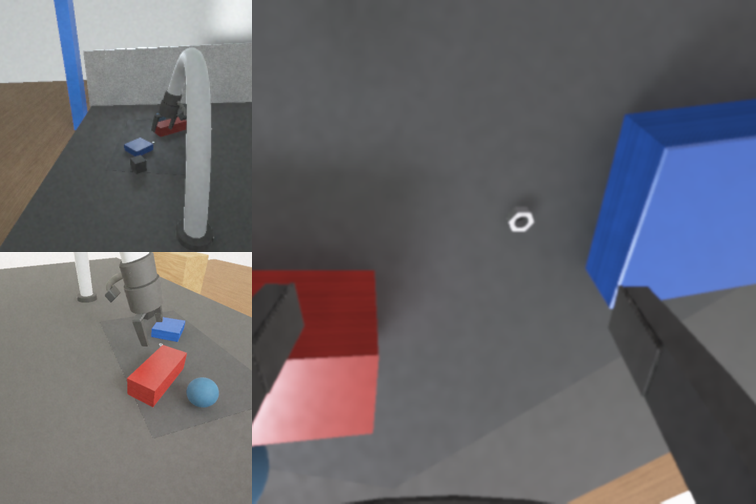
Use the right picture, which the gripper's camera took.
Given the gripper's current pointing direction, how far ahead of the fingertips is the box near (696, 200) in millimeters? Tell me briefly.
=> About 43 millimetres along the axis.
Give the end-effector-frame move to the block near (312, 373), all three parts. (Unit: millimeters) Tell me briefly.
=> That's 53 millimetres left, 39 millimetres down and 10 millimetres forward.
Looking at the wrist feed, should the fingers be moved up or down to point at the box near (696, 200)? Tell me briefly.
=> Shift up, then it points at the box near (696, 200).
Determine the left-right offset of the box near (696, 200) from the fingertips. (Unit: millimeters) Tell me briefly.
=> Roughly 89 millimetres right.
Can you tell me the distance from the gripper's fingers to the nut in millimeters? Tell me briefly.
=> Roughly 70 millimetres.
